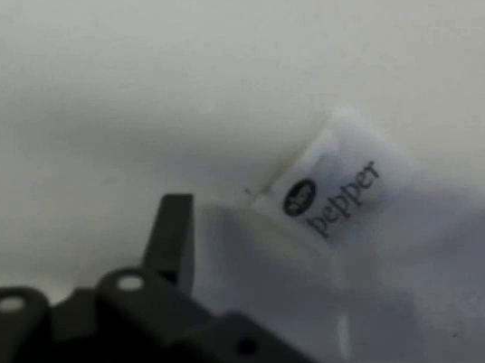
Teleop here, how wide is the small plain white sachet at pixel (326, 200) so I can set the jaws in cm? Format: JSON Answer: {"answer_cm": 3.8}
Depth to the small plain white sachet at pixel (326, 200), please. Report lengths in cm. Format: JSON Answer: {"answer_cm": 18.0}
